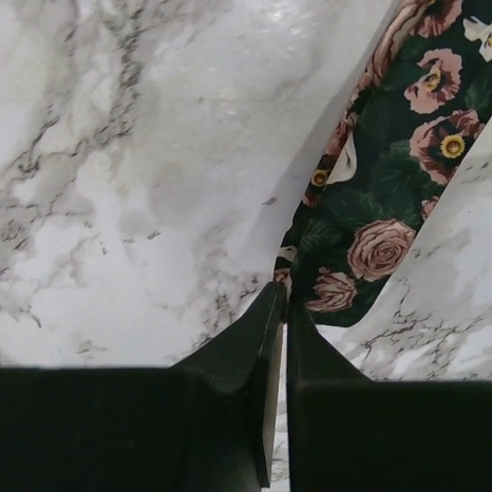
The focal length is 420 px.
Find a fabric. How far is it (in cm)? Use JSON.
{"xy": [445, 60], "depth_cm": 11.7}
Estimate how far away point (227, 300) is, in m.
0.196
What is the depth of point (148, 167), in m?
0.159
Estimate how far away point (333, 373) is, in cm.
7.9
